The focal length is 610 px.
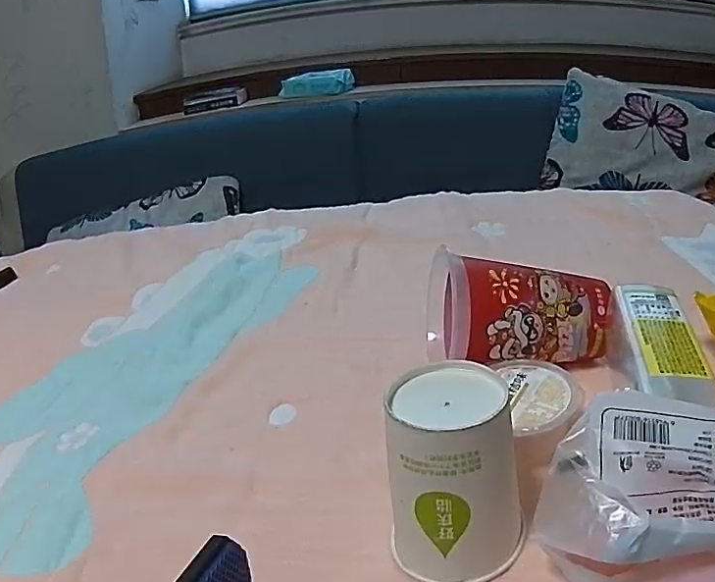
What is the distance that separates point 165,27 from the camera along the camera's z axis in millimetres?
1948

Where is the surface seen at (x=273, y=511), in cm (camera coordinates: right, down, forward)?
(-4.9, 11.6, 30.8)

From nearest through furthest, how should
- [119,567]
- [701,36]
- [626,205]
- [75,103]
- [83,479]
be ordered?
[119,567]
[83,479]
[626,205]
[75,103]
[701,36]

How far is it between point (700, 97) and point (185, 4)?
1.839 m

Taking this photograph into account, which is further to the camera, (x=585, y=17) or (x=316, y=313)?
(x=585, y=17)

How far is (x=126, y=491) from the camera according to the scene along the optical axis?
13.35 inches

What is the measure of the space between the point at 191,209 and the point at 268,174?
0.210 meters

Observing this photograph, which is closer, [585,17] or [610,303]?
[610,303]

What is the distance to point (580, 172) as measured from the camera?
4.262 ft

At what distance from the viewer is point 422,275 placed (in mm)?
550

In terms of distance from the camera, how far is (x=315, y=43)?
2.041 meters

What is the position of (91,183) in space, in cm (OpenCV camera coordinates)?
(-75.1, -31.3, 156.0)

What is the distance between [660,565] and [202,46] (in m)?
2.264

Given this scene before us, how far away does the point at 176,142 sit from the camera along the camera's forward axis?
1.511 meters

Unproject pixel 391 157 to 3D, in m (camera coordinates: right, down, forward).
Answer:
(0.075, -0.326, 1.455)

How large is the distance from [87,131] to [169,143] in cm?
37.3

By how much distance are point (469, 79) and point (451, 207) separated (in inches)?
42.26

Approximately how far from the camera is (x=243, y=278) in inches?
23.55

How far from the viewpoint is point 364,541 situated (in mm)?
281

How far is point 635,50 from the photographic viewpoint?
5.643 feet

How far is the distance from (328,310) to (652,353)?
29.4cm

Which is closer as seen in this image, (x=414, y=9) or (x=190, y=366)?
(x=190, y=366)

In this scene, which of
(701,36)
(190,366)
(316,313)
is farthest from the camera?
(701,36)
